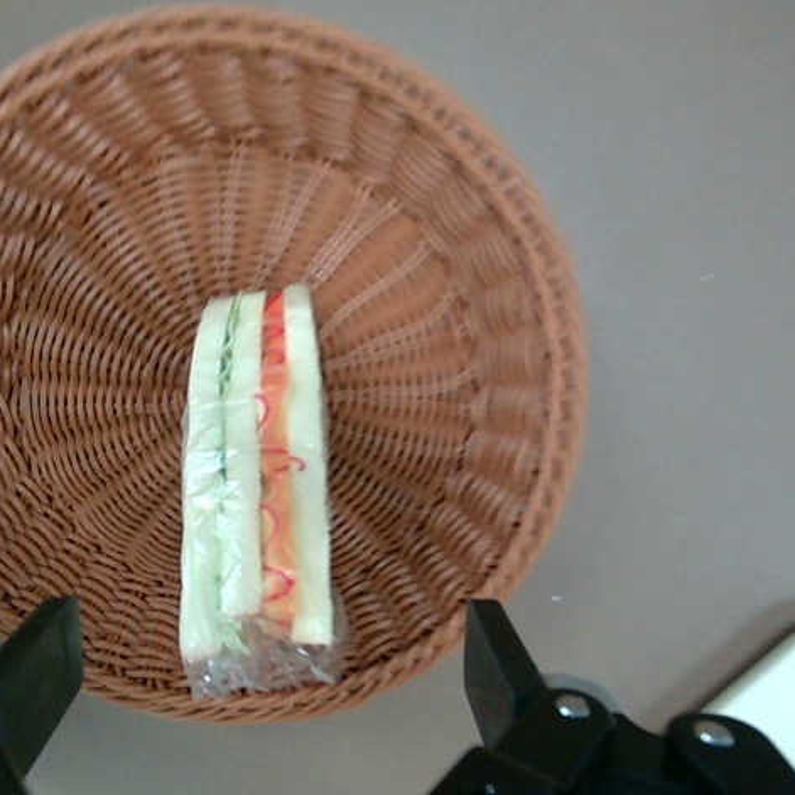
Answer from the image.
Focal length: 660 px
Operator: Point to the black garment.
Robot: No black garment visible
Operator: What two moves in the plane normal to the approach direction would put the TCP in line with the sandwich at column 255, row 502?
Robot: 1.2 centimetres left, then 0.6 centimetres up
